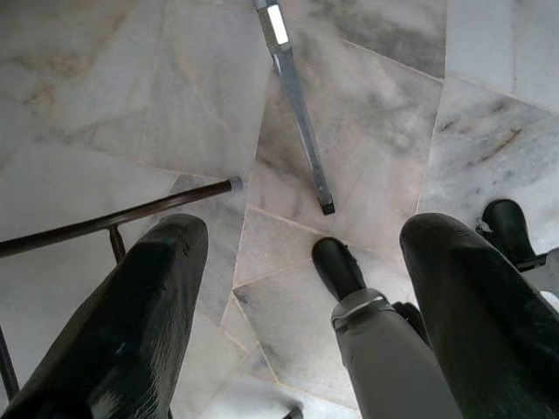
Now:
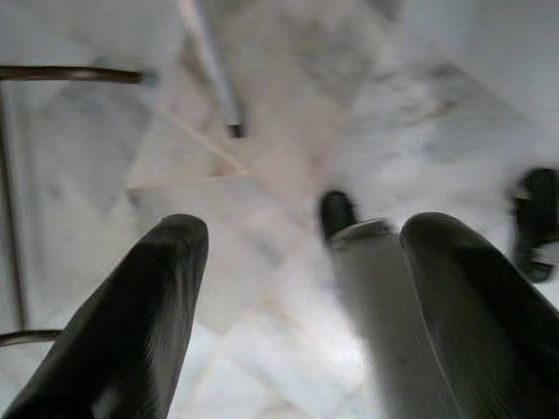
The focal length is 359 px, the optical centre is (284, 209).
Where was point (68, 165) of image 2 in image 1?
hidden
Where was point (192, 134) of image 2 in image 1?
[286, 222]
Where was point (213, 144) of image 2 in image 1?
[308, 225]
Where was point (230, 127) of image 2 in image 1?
[320, 206]
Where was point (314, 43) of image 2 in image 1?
[376, 113]
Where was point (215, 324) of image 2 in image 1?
[352, 398]
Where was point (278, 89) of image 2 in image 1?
[355, 161]
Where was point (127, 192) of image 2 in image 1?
[236, 291]
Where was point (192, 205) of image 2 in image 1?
[302, 287]
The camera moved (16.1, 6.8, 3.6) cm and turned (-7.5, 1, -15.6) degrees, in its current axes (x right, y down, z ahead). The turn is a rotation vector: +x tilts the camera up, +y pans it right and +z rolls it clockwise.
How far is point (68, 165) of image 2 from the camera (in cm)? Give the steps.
In image 1: hidden, so can't triangulate
Depth ≈ 73.0 cm
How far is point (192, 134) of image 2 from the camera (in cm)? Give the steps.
In image 1: (286, 222)
Lens distortion: small
Corrected for the turn = (286, 222) rotated by (7.5, -1, 15.6) degrees = (283, 175)
Shift in x = 283 − 192 = 91 px
Pixels from centre = 283 − 284 = -1 px
Depth = (focal length × move right − pixels from centre × move ahead) / shift = (359 × 16.1 − (-1) × 3.6) / 91 = (5779.9 − (-3.6)) / 91 = 5783.5 / 91 = 63.6 cm
